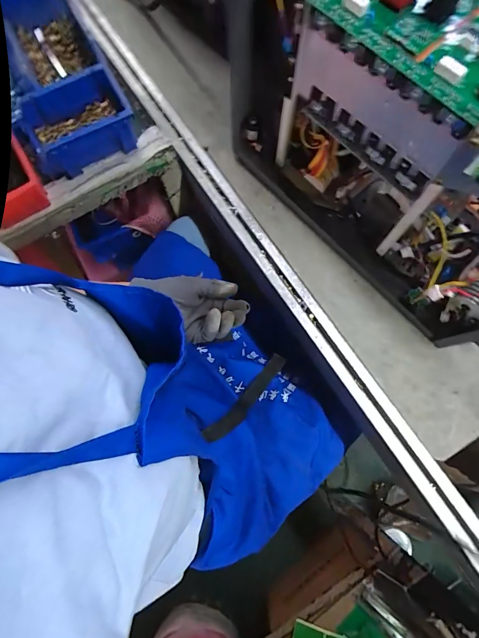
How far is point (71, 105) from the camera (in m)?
0.491
